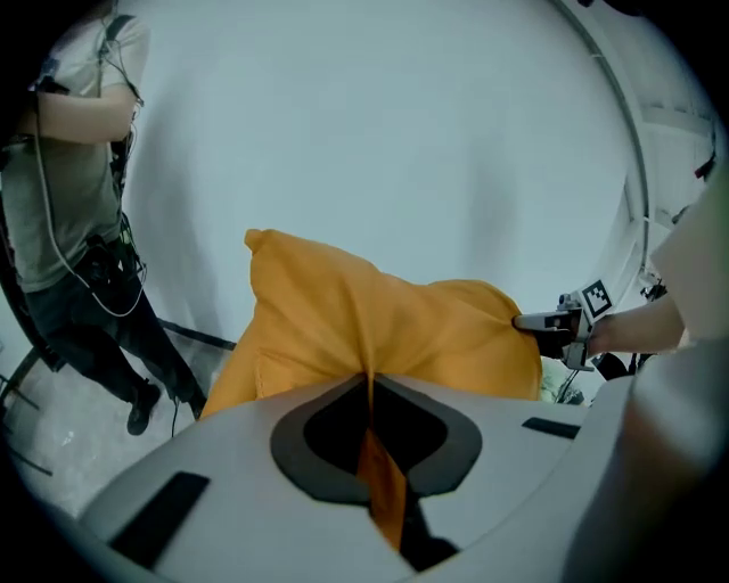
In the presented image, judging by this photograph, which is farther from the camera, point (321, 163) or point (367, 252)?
point (367, 252)

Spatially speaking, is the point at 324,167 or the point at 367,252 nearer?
the point at 324,167

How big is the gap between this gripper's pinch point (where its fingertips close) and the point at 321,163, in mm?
557

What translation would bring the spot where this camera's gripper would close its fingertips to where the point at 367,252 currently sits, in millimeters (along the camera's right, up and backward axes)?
(0, 192, -490)

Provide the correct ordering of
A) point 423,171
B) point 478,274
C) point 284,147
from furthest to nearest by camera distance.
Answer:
point 478,274 → point 423,171 → point 284,147

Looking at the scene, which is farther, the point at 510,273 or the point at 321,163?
the point at 510,273

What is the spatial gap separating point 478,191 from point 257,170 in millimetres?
755

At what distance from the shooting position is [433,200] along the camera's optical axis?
52.7 cm

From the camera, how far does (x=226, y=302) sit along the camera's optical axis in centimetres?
63.7

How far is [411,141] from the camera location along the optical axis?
1.382 ft

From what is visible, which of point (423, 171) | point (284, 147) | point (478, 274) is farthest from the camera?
point (478, 274)

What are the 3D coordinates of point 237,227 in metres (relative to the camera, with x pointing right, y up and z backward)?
(-0.436, 0.220, -0.490)

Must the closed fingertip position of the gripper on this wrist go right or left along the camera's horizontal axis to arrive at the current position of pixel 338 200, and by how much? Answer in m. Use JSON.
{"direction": "left", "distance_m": 0.090}

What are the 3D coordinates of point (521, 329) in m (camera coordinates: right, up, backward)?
(0.287, -0.071, -0.249)

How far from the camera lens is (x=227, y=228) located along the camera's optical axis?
484mm

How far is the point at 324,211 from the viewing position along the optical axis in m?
0.510

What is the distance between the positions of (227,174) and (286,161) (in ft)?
0.668

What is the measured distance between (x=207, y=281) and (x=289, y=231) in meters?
0.443

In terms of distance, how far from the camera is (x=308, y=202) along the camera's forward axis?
19.22 inches

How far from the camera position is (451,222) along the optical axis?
57.3 cm

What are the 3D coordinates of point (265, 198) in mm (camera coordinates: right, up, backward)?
(-313, 293, -461)

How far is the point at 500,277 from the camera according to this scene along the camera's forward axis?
73.5 cm

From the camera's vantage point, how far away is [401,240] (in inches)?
23.31

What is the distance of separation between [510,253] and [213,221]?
4.086 feet

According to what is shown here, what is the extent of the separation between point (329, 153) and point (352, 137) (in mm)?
82

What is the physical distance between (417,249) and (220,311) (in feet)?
2.956
